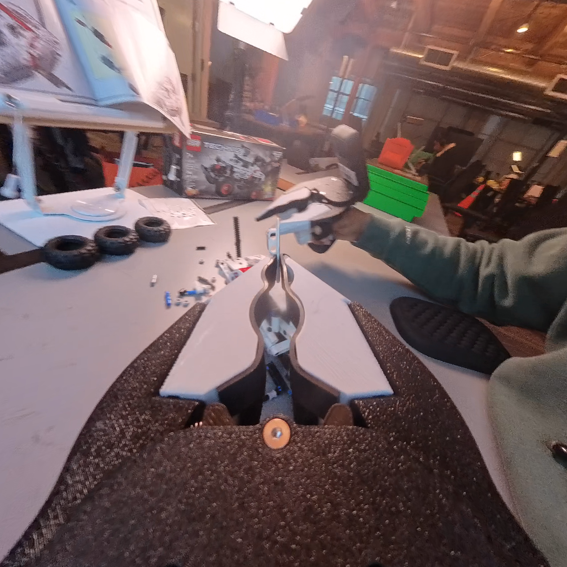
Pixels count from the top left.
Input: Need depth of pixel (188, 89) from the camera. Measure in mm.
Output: 4073 millimetres
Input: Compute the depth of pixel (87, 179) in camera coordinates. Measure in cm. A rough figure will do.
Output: 194 centimetres
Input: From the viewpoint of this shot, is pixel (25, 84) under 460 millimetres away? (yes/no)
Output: yes
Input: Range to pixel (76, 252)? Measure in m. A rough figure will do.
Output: 0.29 metres
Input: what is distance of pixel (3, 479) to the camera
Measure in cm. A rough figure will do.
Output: 15 centimetres
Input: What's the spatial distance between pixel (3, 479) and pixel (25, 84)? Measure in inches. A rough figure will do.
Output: 14 inches
